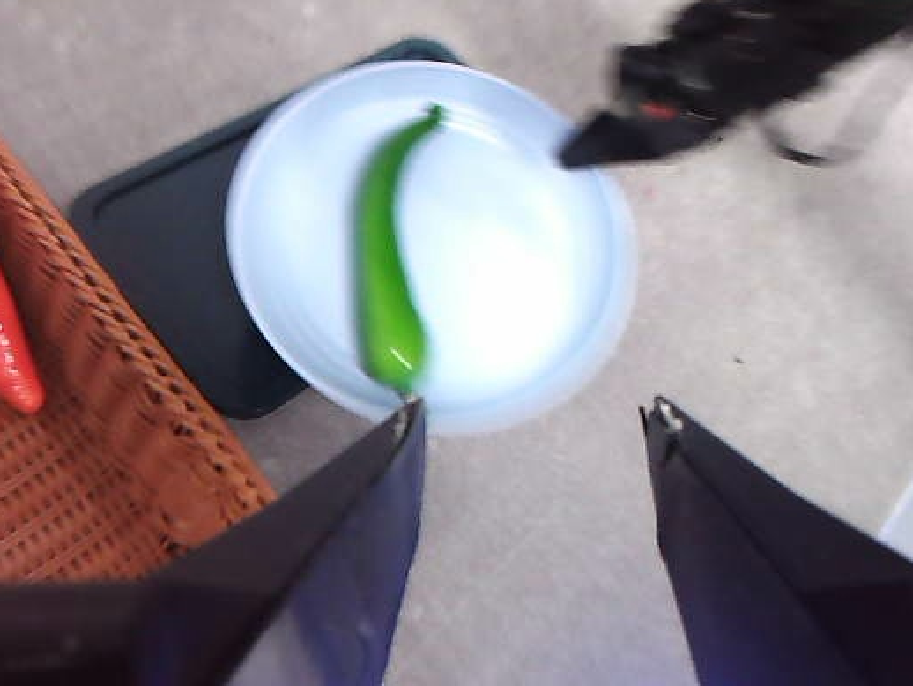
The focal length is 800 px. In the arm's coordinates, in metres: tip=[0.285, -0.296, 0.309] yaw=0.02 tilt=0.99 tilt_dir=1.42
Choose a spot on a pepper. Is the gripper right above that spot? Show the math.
Pepper: at (385, 263)
Spot straight below the gripper: (387, 680)
Offset right in the picture ≈ -0.025 m
Offset up in the picture ≈ 0.159 m
Picture right, in the arm's axes = (cos(yaw), sin(yaw)) = (cos(0.02), sin(0.02)) = (1.000, 0.020)
Picture up, in the arm's axes = (-sin(yaw), cos(yaw)) = (-0.020, 1.000)
Move = offset right · picture right + offset up · picture up = -0.025 · (1.000, 0.020) + 0.159 · (-0.020, 1.000) = (-0.028, 0.159) m
Goal = tip + move = (0.285, -0.296) + (-0.028, 0.159) = (0.257, -0.137) m
Length of the move = √((-0.028)² + 0.159²) = 0.161 m
Lined up (within 0.02 m)? 0.161 ≥ 0.02, so no
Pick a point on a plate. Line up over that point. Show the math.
Plate: at (526, 281)
Spot straight below the gripper: (387, 680)
Offset right in the picture ≈ 0.046 m
Offset up in the picture ≈ 0.173 m
Picture right, in the arm's axes = (cos(yaw), sin(yaw)) = (cos(0.02), sin(0.02)) = (1.000, 0.020)
Picture up, in the arm's axes = (-sin(yaw), cos(yaw)) = (-0.020, 1.000)
Move = offset right · picture right + offset up · picture up = 0.046 · (1.000, 0.020) + 0.173 · (-0.020, 1.000) = (0.043, 0.174) m
Goal = tip + move = (0.285, -0.296) + (0.043, 0.174) = (0.328, -0.122) m
Length of the move = √(0.043² + 0.174²) = 0.179 m
Lined up already (within 0.02 m)? 0.179 ≥ 0.02, so no
